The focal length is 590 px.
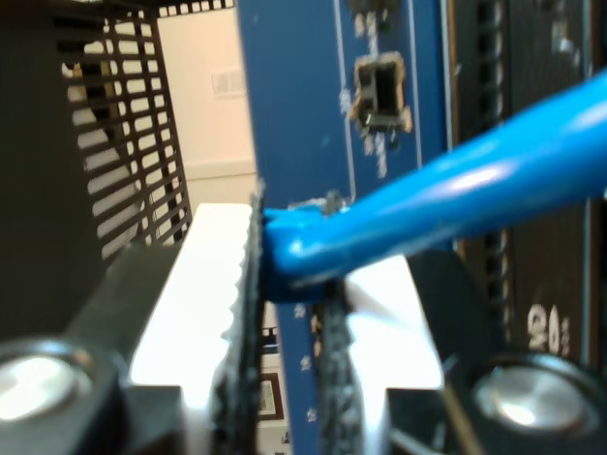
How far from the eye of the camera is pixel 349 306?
0.079 meters

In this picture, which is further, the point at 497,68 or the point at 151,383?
the point at 497,68

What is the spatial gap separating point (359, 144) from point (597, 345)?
0.068 m

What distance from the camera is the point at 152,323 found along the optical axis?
0.074m

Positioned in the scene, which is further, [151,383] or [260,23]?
[260,23]

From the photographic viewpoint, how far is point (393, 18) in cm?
12.4

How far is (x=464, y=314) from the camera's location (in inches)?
3.07

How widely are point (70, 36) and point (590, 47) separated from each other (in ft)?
1.073

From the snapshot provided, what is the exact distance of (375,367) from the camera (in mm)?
67

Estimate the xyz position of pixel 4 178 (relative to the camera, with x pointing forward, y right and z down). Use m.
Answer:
(0.289, -0.145, -0.024)

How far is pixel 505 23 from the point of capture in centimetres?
11.4

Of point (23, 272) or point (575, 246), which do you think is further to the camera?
point (23, 272)

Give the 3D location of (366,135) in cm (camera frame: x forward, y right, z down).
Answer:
(13.2, 1.4, -2.1)

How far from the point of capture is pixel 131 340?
71 mm

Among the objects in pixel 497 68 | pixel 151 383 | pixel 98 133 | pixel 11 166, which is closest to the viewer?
pixel 151 383

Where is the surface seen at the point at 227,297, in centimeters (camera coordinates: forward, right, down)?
(8.0, -1.0, 0.9)

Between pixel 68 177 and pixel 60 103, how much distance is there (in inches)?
1.70

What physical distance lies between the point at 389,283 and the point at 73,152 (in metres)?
0.313

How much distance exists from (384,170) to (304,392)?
0.200ft

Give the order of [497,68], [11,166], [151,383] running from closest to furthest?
[151,383] → [497,68] → [11,166]

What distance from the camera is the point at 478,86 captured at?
0.119 metres

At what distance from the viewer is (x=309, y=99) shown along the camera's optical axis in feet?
0.432

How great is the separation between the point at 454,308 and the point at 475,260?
0.052 metres
